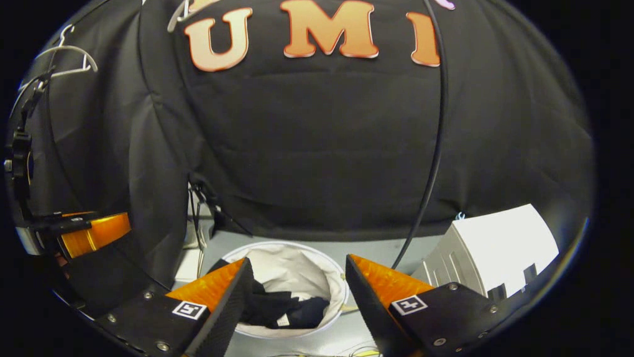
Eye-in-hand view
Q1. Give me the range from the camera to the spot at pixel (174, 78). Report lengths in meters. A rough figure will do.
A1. approximately 0.60 meters

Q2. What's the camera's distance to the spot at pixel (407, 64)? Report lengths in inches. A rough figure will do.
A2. approximately 25 inches

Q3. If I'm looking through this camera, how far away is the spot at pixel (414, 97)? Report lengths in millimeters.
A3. approximately 730 millimeters

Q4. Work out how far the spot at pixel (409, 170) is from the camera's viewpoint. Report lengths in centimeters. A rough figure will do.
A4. approximately 96 centimeters

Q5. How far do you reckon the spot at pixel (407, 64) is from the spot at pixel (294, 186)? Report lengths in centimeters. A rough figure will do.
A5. approximately 85 centimeters

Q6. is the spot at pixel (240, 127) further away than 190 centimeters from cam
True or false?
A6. false

